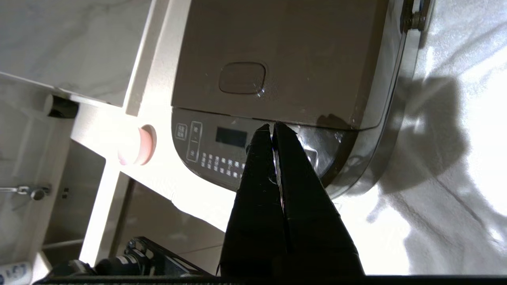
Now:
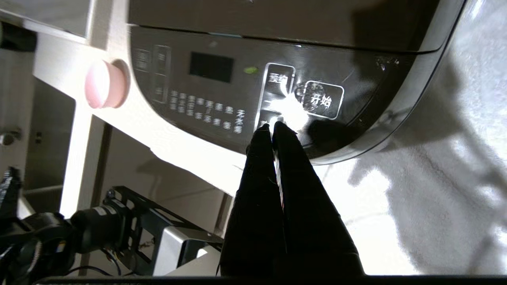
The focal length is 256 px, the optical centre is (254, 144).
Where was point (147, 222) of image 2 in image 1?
[164, 270]
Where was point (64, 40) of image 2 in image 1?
[102, 109]
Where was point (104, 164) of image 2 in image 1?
[124, 218]
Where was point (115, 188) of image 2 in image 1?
[136, 238]
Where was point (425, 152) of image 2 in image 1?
[402, 197]
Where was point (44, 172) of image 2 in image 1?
[66, 226]
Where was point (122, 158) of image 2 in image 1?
[141, 212]
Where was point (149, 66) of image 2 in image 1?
[185, 135]
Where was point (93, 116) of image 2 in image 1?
[120, 173]
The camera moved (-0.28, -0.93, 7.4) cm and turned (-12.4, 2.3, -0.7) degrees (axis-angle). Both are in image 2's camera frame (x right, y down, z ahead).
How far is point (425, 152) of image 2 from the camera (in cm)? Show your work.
In image 1: (402, 197)
Lens distortion: small
Without the rotation = (402, 197) rotated by (12.4, -2.3, 0.7) degrees = (385, 142)
Parallax in x = 385 − 425 = -40 px
Pixels from centre = 385 − 254 = 131 px
Depth = (focal length × move right − pixels from centre × move ahead) ÷ parallax = (256 × (-0.28) − 131 × 7.4) ÷ (-40) = (-71.68 − 969.4) ÷ (-40) = -1041.08 ÷ (-40) = 26.0 cm
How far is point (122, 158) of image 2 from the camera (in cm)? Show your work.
In image 1: (141, 212)
Lens distortion: small
Without the rotation = (141, 212) rotated by (12.4, -2.3, 0.7) degrees = (132, 154)
Parallax in x = 132 − 122 = 10 px
Pixels from centre = 132 − 254 = -122 px
Depth = (focal length × move right − pixels from centre × move ahead) ÷ parallax = (256 × (-0.28) − (-122) × 7.4) ÷ 10 = (-71.68 − (-902.8)) ÷ 10 = 831.12 ÷ 10 = 83.1 cm
